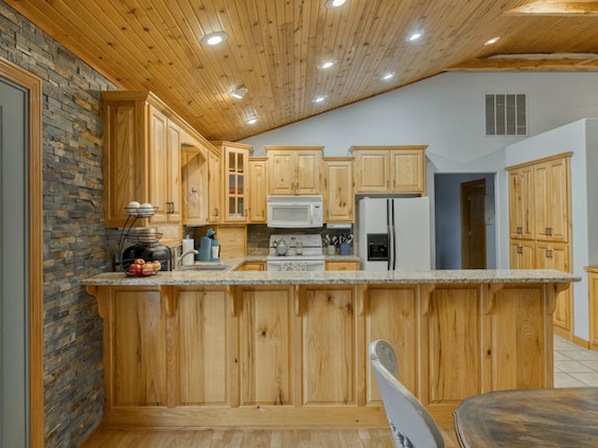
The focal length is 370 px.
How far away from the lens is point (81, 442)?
7.39 feet

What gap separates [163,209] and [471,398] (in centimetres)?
238

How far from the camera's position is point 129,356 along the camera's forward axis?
2491mm

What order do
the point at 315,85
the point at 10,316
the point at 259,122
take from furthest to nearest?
the point at 259,122 > the point at 315,85 > the point at 10,316

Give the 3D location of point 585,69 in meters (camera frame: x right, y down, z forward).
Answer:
(4.23, -2.29, 5.46)

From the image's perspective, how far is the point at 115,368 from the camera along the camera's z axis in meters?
2.49

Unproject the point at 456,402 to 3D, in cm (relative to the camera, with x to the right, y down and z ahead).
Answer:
(103, 117, 243)

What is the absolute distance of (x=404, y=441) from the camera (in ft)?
3.16

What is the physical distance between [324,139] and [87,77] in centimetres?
355

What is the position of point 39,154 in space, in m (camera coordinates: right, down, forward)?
(-1.32, -0.36, 1.90)

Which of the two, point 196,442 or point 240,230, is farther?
point 240,230

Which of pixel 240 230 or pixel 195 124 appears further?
pixel 240 230

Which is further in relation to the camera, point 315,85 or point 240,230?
point 240,230

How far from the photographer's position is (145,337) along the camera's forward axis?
8.16 ft

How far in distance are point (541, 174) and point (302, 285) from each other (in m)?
4.00

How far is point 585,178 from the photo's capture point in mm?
4017

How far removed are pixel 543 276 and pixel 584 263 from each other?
7.96ft

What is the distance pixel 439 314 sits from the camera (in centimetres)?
243

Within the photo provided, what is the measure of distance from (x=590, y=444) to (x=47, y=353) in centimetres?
232

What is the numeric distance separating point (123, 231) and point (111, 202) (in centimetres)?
21

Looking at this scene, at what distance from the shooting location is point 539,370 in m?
2.42

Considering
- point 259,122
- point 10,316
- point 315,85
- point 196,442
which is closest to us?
point 10,316

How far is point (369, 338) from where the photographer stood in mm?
2439
